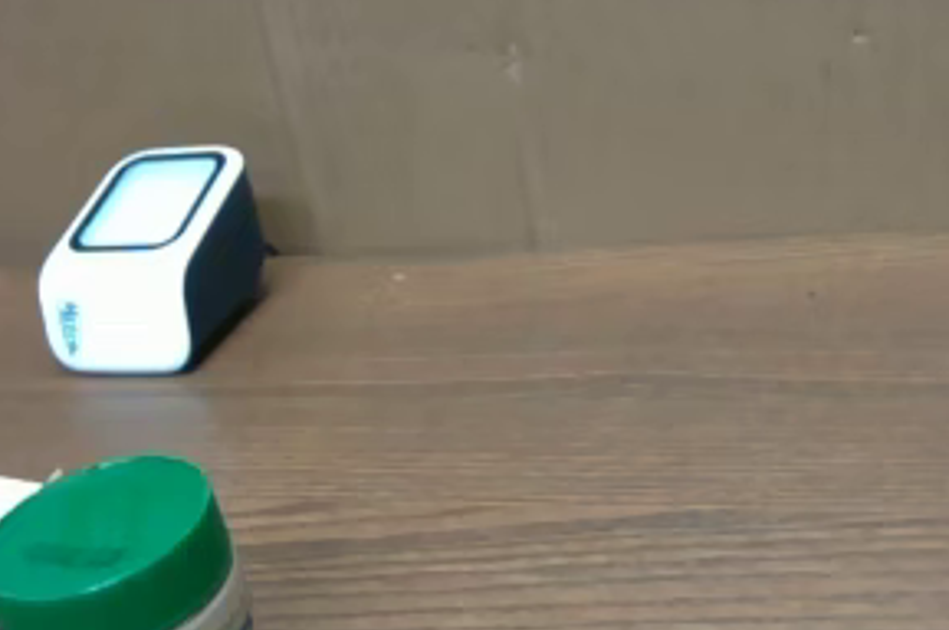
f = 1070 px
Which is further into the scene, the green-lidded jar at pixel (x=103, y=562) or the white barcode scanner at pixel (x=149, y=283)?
I think the white barcode scanner.
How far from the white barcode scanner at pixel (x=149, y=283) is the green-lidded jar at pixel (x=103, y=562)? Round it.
Roughly 29 cm.
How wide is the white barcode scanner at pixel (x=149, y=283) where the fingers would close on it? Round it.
Roughly 11 cm.
